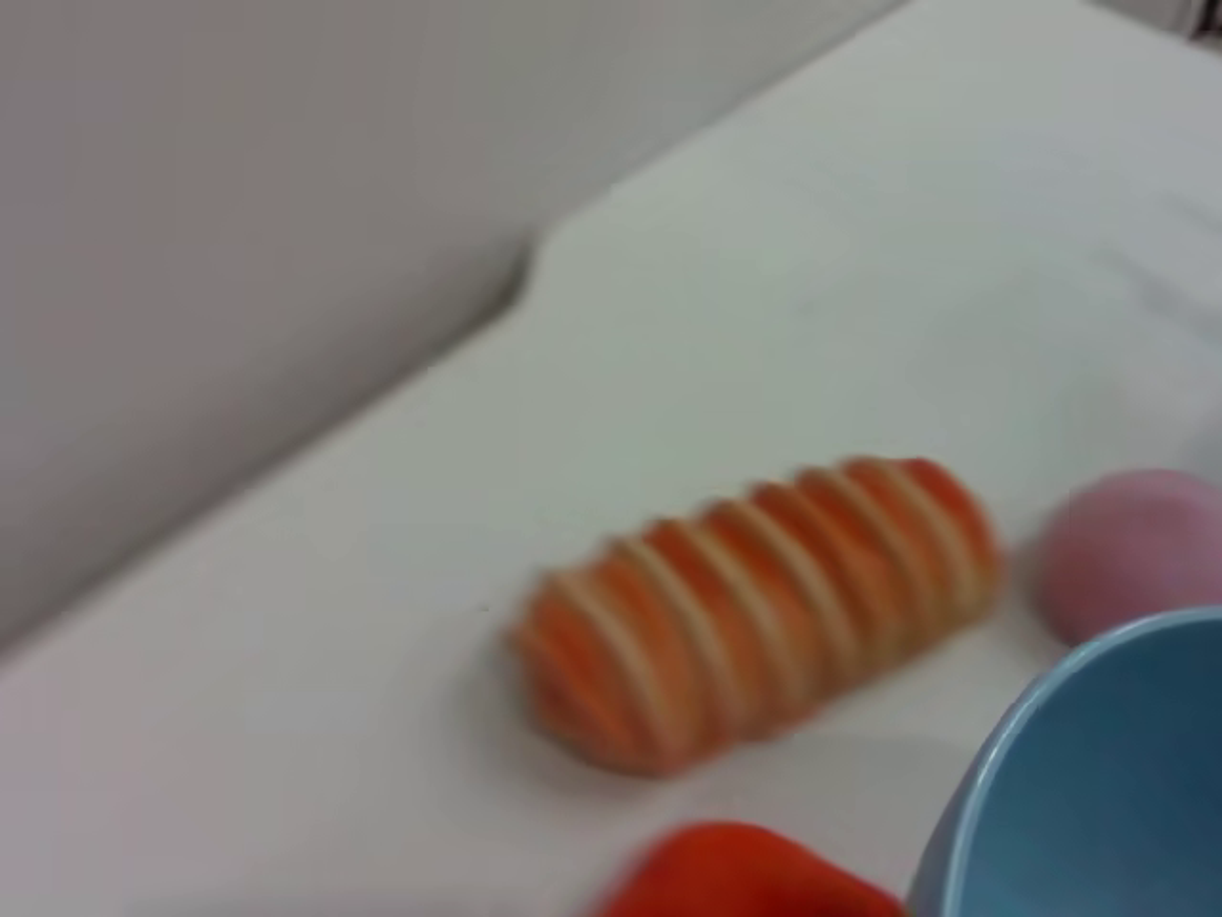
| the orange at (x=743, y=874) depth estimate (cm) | 23 |
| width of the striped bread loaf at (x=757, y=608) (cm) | 6 |
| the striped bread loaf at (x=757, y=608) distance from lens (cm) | 30 |
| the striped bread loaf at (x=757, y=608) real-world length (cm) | 14 |
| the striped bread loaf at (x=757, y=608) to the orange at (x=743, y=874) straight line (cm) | 8 |
